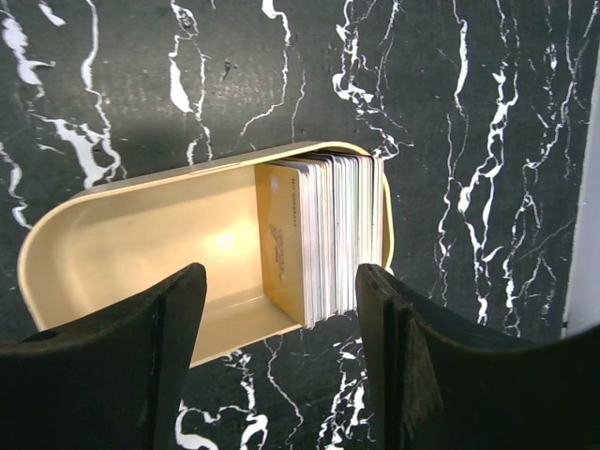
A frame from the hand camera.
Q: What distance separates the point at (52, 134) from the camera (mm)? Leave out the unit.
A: 186
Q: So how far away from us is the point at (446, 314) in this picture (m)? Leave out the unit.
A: 0.092
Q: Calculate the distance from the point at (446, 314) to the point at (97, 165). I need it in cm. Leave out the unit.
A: 18.7
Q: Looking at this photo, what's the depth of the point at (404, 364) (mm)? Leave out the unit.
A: 87
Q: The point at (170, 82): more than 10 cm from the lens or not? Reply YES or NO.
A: YES
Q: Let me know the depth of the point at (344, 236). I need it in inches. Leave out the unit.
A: 7.7
